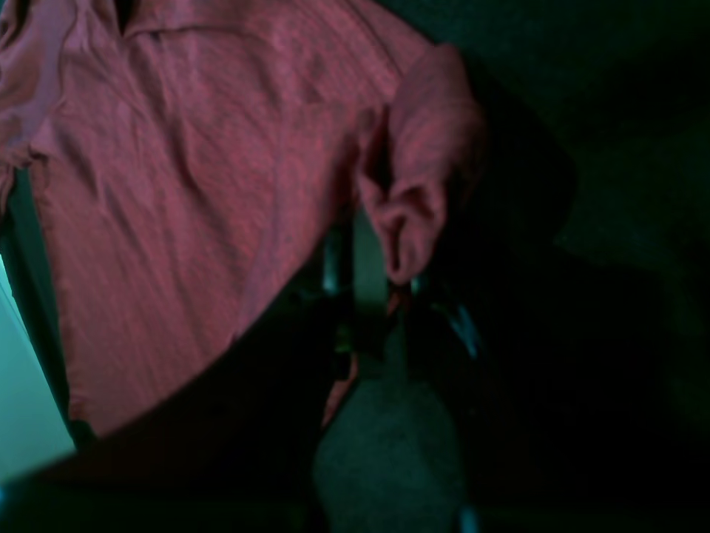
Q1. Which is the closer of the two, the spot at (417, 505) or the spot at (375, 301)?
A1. the spot at (375, 301)

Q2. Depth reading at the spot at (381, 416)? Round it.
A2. about 14cm

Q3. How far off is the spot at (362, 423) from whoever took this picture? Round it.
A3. about 15cm

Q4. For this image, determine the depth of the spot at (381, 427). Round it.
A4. about 14cm

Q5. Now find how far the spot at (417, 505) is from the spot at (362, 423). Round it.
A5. about 3cm

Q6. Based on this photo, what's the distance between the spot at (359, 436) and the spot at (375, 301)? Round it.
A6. about 8cm

